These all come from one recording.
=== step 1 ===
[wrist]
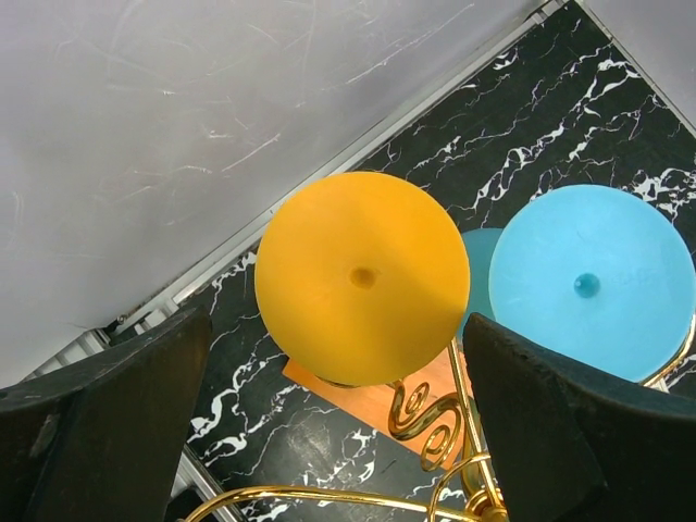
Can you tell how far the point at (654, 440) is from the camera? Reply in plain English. Roughly 0.057 m.
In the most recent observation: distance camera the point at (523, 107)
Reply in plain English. I'd say 0.517 m.
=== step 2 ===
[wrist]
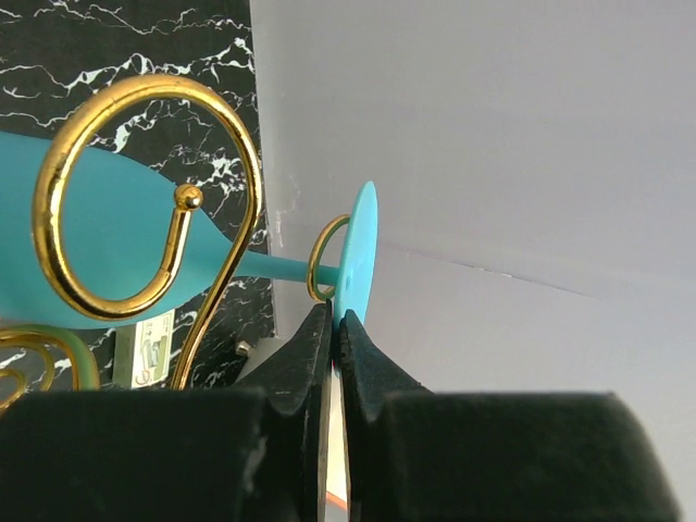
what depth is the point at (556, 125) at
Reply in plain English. Approximately 0.492 m.
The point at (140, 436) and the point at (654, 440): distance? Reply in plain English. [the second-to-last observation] Close to 0.099 m.
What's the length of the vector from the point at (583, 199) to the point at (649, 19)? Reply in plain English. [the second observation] About 0.191 m.
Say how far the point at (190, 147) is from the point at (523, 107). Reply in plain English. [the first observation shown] roughly 0.414 m
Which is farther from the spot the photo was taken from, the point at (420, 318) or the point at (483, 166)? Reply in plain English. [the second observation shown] My answer is the point at (420, 318).
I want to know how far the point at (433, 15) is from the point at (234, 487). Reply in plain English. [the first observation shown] 0.518 m
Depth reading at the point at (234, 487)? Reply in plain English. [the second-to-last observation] Maybe 0.473 m.
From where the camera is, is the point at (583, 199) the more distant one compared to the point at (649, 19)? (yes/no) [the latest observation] Yes.
